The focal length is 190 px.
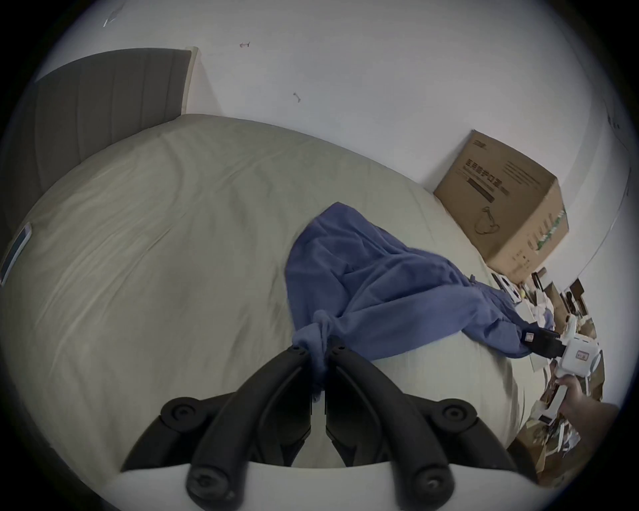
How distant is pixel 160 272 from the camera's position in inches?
6.11

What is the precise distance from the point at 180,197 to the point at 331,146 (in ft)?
2.318

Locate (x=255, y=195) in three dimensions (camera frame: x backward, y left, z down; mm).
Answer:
(-300, 110, -104)

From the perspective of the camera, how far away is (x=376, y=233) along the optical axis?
1.049 feet

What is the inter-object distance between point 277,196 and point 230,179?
0.326ft

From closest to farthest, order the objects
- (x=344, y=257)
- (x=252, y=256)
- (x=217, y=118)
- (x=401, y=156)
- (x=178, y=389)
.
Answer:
(x=178, y=389) → (x=252, y=256) → (x=344, y=257) → (x=217, y=118) → (x=401, y=156)

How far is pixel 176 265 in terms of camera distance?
6.63 inches

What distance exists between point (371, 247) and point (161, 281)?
283 mm

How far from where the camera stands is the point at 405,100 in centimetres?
64.6

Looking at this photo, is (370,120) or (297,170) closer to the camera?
(297,170)

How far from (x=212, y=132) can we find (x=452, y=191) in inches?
45.55

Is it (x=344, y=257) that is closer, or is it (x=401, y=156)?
(x=344, y=257)

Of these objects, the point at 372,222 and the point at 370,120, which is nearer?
the point at 372,222

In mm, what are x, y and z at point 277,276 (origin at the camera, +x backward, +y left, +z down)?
(-210, 49, 23)

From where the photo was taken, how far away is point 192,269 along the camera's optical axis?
17.5cm

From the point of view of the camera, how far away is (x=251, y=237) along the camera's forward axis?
0.235 meters

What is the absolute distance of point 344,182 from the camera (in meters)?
0.481

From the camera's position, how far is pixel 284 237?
0.257m

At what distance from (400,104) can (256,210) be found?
0.914 meters

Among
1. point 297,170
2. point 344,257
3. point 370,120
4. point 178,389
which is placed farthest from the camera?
point 370,120

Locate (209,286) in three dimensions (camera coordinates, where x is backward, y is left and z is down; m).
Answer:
(-0.171, 0.113, 0.031)

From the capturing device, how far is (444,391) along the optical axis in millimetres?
176

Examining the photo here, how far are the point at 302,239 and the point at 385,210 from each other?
28.6 centimetres
